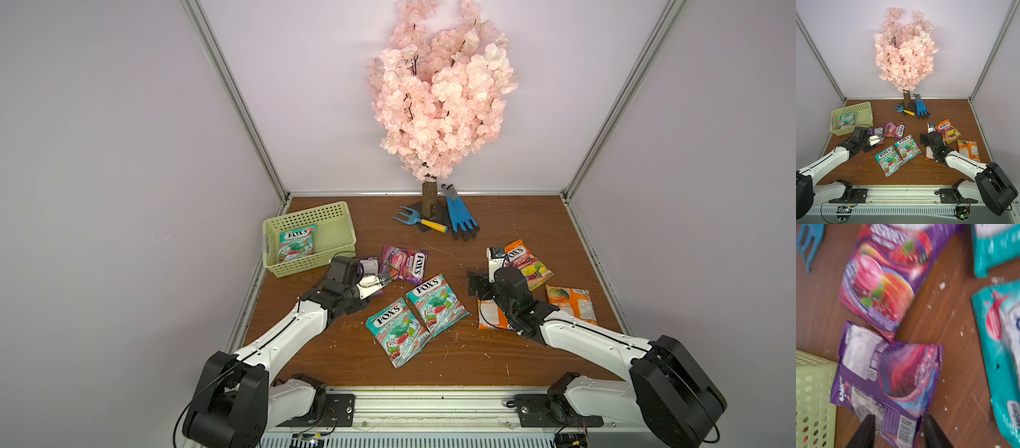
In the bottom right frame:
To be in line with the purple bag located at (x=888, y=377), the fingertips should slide 9 millimetres to the left.
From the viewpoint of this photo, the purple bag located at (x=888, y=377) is 139 millimetres away.
